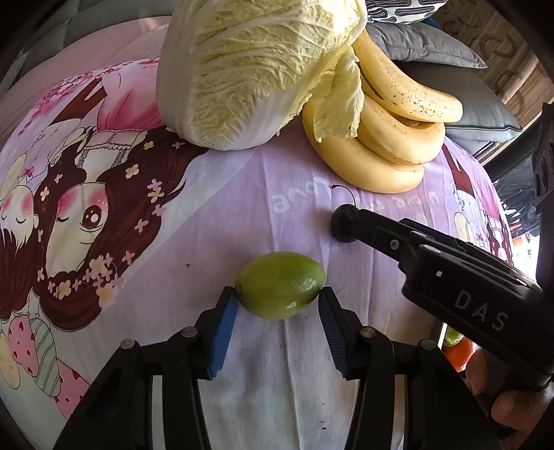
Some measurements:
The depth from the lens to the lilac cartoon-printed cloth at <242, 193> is 0.151 metres.
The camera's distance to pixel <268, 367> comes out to 0.118 metres.
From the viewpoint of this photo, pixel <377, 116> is 0.129 metres away.
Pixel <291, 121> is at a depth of 0.187 metres.
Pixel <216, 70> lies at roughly 0.077 metres from the camera.
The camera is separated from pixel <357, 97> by 0.086 metres.
